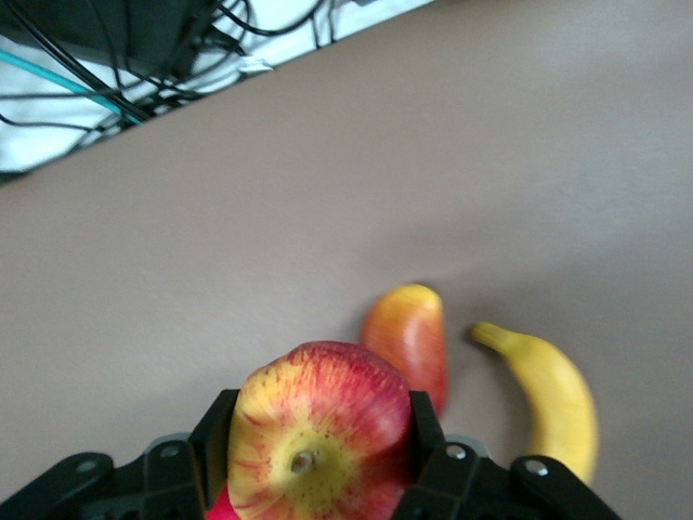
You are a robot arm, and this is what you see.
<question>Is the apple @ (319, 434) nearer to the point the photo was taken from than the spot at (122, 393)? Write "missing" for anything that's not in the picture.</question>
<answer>yes</answer>
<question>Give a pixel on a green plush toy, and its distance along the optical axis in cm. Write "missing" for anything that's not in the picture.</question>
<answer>missing</answer>
